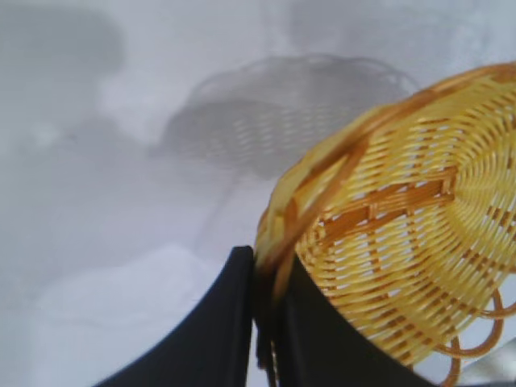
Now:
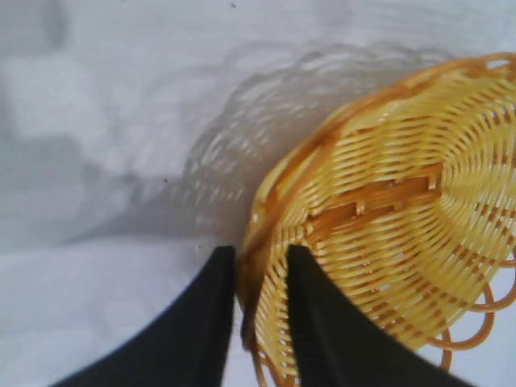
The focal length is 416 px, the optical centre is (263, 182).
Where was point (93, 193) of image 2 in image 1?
[192, 186]
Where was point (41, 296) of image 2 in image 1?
[182, 247]
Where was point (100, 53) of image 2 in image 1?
[174, 110]
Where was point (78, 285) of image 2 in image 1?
[199, 239]
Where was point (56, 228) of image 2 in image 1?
[179, 210]
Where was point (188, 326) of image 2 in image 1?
on the gripper
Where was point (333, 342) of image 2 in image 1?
on the gripper
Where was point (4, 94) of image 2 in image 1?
[135, 148]
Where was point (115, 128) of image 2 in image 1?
[193, 148]
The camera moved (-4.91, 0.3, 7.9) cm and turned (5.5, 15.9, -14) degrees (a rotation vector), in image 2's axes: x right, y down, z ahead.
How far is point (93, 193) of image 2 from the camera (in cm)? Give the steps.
Same point in image 1: (192, 186)
Lens distortion: small
Without the rotation = (192, 186) rotated by (-5.5, -15.9, 14) degrees = (61, 194)
Parallax in x = 61 - 93 = -32 px
Pixels from centre = 61 - 263 = -202 px
Depth = (focal length × move right - pixels from centre × move ahead) / parallax = (416 × (-4.91) - (-202) × 7.9) / (-32) = (-2042.56 - (-1595.8)) / (-32) = -446.76 / (-32) = 14.0 cm
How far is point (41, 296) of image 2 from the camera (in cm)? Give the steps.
Same point in image 1: (182, 247)
Lens distortion: small
Without the rotation = (182, 247) rotated by (-5.5, -15.9, 14) degrees = (29, 258)
Parallax in y = 258 - 296 = -38 px
Pixels from centre = 258 - 182 = 76 px
Depth = (focal length × move down - pixels from centre × move ahead) / parallax = (416 × 0.3 - 76 × 7.9) / (-38) = (124.8 - 600.4) / (-38) = -475.6 / (-38) = 12.5 cm
